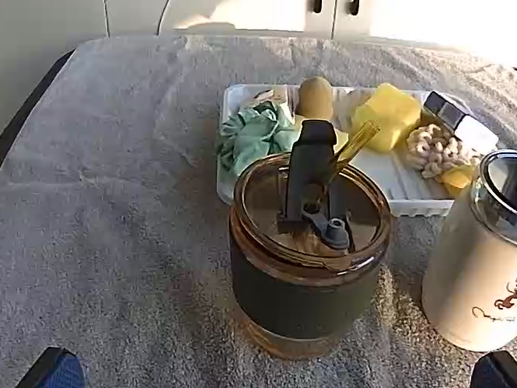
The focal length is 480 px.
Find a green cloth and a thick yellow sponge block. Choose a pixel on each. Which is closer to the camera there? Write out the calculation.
Green cloth: at (259, 131), depth: about 37.0 cm
Thick yellow sponge block: at (388, 106), depth: about 47.3 cm
Compare the depths: 37.0 < 47.3
Closer to the camera: green cloth
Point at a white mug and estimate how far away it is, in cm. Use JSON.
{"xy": [509, 246], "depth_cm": 25.3}
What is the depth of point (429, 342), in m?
0.318
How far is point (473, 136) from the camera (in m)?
0.431
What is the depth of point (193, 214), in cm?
39.7
